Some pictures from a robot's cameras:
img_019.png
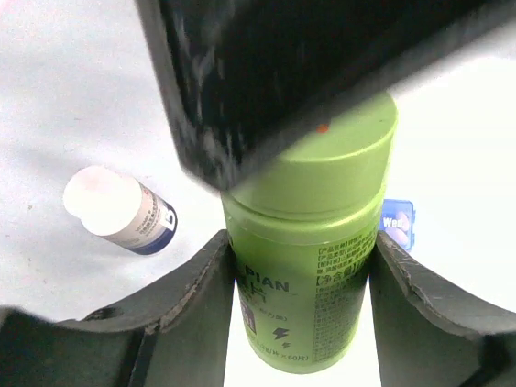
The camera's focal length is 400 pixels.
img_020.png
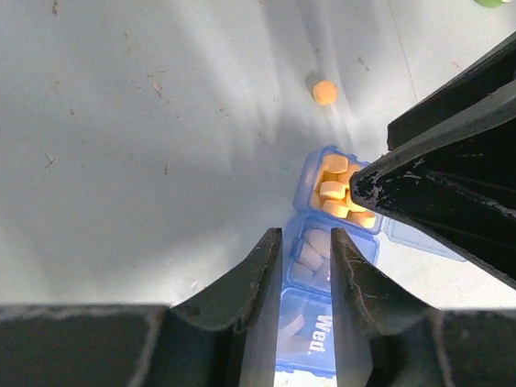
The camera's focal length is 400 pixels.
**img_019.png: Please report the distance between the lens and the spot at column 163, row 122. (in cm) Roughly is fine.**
It's 42cm away.

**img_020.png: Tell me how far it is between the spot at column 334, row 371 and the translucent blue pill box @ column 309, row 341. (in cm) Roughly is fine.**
About 2cm, straight-line.

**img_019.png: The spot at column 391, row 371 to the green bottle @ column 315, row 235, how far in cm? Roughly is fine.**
I get 4cm.

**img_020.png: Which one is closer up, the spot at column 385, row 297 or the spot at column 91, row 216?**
Should be the spot at column 385, row 297.

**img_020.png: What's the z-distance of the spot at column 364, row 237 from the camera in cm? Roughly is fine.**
Close to 16cm.

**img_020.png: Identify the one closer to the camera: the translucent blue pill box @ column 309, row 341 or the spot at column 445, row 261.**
It's the translucent blue pill box @ column 309, row 341.

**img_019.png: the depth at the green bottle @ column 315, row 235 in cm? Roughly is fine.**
The green bottle @ column 315, row 235 sits about 10cm away.

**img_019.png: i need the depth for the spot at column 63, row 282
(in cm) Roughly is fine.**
38cm, roughly.

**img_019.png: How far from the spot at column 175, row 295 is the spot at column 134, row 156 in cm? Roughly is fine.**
The distance is about 34cm.

